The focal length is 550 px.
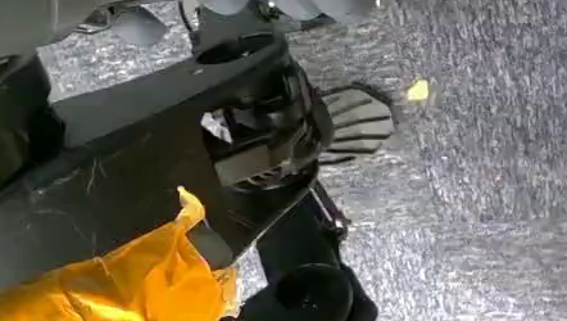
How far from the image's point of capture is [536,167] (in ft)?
2.440

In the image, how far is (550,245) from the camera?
80.1 centimetres

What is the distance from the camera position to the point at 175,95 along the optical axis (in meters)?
0.267

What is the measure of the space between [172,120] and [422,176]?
59.3cm

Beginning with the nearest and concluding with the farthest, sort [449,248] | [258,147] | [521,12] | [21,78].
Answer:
[21,78], [258,147], [521,12], [449,248]

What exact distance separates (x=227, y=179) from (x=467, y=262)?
0.659 meters

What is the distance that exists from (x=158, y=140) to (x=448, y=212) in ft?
2.105

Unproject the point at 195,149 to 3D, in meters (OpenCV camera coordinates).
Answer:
(-0.042, -0.005, 0.256)

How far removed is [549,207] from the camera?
76.9cm

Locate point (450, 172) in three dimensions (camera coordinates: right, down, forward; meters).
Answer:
(0.226, 0.016, 0.776)

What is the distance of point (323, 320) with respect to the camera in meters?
0.375

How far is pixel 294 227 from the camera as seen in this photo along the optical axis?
0.480 meters

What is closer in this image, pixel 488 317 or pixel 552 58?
pixel 552 58

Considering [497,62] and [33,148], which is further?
[497,62]

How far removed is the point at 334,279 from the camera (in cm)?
41.1

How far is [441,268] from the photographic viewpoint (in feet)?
2.834

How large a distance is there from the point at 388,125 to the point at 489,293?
32.5 centimetres

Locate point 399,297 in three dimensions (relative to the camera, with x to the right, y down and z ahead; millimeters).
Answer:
(184, 220, 912)

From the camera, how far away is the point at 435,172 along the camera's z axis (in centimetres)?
78.1

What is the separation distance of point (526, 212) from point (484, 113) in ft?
0.534

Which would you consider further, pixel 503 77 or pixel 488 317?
pixel 488 317

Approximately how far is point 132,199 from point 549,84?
599 mm

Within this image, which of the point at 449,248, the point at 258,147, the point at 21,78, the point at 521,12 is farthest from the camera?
the point at 449,248
